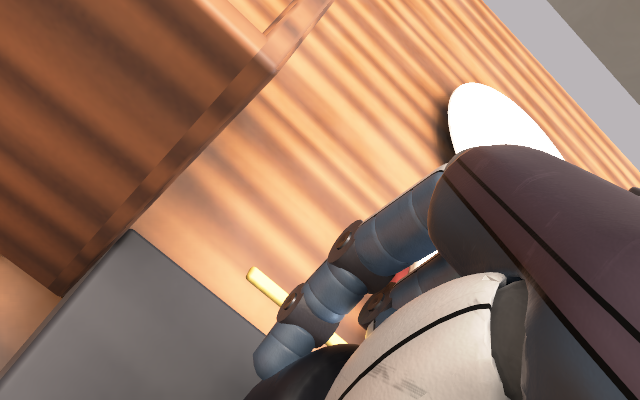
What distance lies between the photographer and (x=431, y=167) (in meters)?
0.415

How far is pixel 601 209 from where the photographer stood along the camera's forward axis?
0.077 metres

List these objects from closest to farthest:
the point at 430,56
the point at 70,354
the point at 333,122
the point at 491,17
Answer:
1. the point at 70,354
2. the point at 333,122
3. the point at 430,56
4. the point at 491,17

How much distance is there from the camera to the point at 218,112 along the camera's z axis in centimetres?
13.8

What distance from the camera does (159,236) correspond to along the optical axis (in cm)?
24.7

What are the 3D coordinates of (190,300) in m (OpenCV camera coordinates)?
(-0.040, 0.031, 0.188)

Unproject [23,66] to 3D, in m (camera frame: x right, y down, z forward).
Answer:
(-0.072, -0.032, 0.148)

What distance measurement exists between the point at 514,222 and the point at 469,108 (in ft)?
1.311

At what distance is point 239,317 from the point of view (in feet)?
0.646

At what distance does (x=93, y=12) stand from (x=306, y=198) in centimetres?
19.4

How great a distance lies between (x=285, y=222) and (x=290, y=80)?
102 millimetres

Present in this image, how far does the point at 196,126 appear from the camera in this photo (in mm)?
143

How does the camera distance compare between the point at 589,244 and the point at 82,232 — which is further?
the point at 82,232

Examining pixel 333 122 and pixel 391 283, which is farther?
pixel 333 122

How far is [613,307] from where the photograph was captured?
6.2cm

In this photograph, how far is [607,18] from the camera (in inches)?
159.49

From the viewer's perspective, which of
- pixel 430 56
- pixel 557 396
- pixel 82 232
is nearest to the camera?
pixel 557 396

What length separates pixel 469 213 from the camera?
0.097 meters

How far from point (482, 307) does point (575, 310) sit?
1.3 centimetres

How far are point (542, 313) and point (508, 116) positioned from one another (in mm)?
471

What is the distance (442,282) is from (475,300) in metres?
0.057

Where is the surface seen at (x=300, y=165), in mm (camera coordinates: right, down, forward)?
(-10, -19, 327)

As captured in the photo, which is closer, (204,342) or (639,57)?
(204,342)
